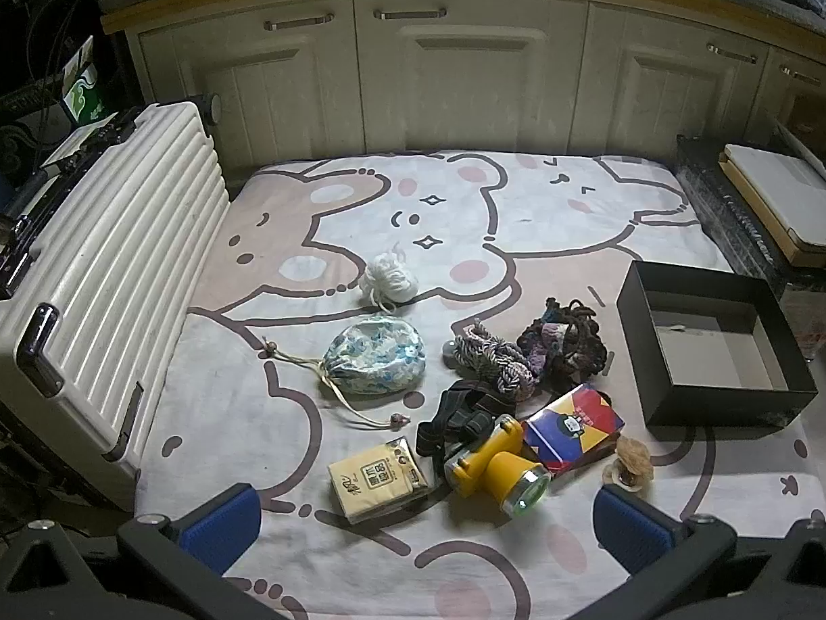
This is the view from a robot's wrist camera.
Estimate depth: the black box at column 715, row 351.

Close to 53.4 centimeters.

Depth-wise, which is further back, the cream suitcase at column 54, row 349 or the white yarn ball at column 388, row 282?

I think the white yarn ball.

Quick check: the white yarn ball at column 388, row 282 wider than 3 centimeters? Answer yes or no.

Yes.

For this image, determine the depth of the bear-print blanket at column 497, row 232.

I'd estimate 65.8 centimeters.

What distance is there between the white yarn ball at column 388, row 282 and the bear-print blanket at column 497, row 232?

About 19.6 centimeters.

